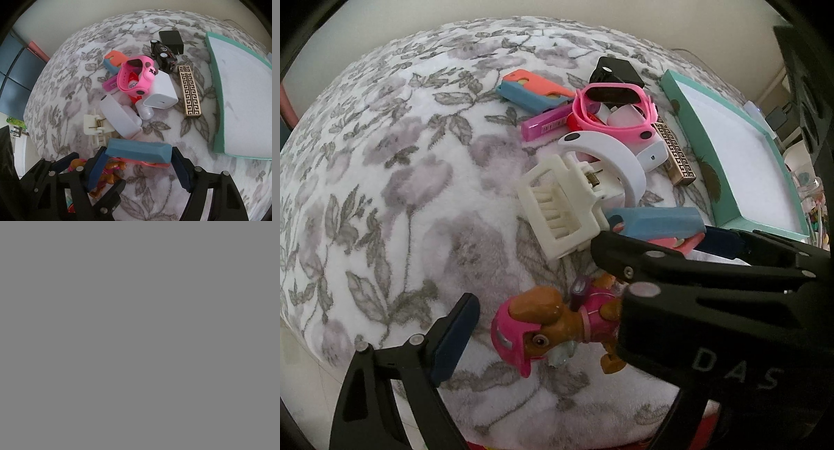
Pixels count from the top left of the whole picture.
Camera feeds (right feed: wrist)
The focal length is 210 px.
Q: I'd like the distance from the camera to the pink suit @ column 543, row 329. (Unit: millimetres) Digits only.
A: 84
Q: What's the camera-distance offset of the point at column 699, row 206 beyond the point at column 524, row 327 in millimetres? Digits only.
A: 77
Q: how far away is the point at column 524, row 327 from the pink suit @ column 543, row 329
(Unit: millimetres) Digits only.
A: 8
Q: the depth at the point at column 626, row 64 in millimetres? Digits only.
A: 184
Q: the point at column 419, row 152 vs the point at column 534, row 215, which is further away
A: point at column 419, row 152
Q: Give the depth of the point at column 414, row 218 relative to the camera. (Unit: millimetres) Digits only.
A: 125
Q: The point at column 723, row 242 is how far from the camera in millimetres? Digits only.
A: 108
